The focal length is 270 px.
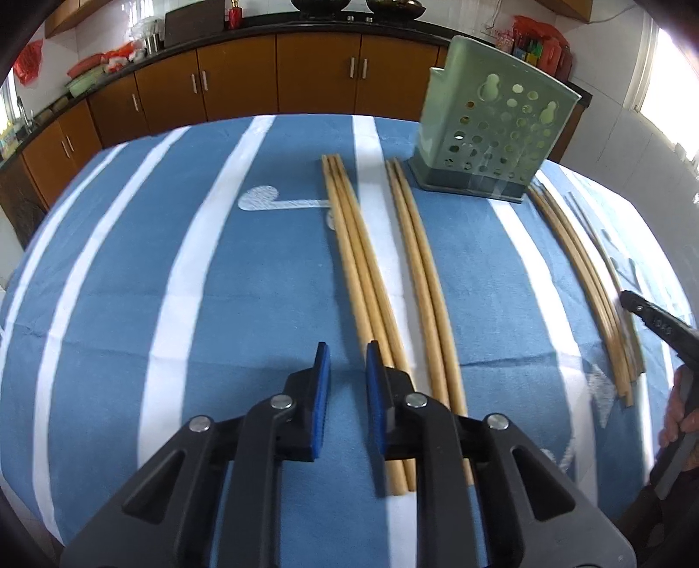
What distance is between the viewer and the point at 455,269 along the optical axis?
17.7 centimetres

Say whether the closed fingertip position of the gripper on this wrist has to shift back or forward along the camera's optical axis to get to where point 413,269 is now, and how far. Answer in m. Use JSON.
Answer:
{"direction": "forward", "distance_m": 0.040}

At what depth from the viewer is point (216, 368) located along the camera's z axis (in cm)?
12.6

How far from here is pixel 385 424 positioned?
0.230ft

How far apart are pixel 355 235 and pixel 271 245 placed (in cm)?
5.8

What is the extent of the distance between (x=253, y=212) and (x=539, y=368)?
235 millimetres

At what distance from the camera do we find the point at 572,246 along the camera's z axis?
0.21 metres

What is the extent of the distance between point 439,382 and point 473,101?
0.20m

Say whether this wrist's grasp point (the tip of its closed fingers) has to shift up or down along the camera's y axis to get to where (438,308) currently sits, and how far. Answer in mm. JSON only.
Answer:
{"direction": "up", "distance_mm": 21}

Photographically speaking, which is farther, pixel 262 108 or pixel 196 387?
pixel 262 108

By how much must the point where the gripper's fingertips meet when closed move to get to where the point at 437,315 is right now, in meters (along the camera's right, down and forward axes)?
(0.053, -0.017, 0.021)

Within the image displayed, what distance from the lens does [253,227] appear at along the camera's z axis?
0.18 m

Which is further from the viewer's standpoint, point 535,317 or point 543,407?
point 535,317

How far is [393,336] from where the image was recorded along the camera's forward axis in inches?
5.53

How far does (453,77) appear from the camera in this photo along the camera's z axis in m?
0.14

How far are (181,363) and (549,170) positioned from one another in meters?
0.53

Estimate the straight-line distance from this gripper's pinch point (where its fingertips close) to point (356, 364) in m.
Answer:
0.009

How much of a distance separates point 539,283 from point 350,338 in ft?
0.53

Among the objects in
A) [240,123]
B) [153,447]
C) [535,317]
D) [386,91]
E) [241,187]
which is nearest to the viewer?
[153,447]

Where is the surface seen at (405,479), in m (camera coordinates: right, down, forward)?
(0.026, 0.091, 0.099)

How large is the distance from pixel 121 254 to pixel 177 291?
0.08 m

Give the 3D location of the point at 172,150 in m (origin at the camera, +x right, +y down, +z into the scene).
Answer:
(-0.222, -0.170, 0.253)

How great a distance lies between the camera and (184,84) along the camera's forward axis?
0.84 metres

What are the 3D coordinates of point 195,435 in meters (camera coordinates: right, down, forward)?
(-0.042, 0.041, 0.056)

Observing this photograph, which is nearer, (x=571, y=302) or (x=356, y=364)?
(x=356, y=364)

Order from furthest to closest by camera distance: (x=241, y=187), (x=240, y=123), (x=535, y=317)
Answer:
(x=240, y=123) > (x=241, y=187) > (x=535, y=317)

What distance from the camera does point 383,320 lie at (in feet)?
0.48
